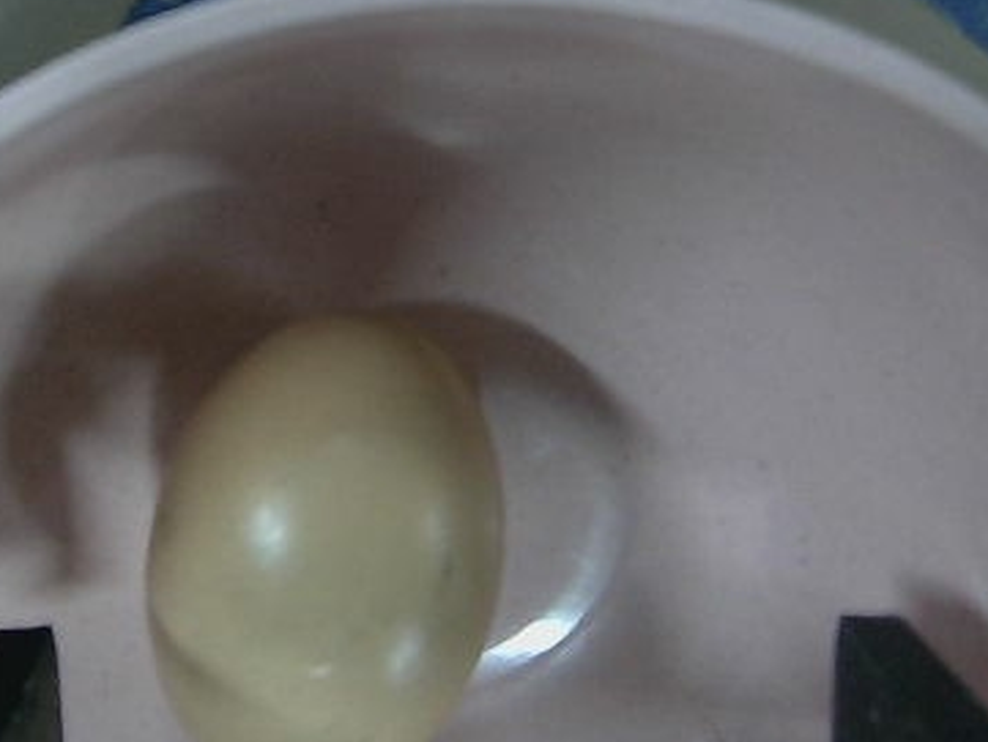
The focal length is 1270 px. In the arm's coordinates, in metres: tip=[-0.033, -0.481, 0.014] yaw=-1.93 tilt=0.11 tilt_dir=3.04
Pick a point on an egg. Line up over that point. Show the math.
Egg: at (327, 513)
Going straight down, the gripper lands at: (436, 655)
Error right in the picture ≈ -0.014 m
Error up in the picture ≈ 0.025 m
Picture right, in the arm's axes = (cos(yaw), sin(yaw)) = (cos(-1.93), sin(-1.93)) = (-0.352, -0.936)
Picture up, in the arm's axes = (-sin(yaw), cos(yaw)) = (0.936, -0.352)
Move = error right · picture right + error up · picture up = -0.014 · (-0.352, -0.936) + 0.025 · (0.936, -0.352) = (0.028, 0.004) m
New position = tip + move = (-0.033, -0.481) + (0.028, 0.004) = (-0.005, -0.477) m
Distance to move = √(0.028² + 0.004²) = 0.028 m
Lined up before moving (within 0.02 m)? 0.028 ≥ 0.02, so no
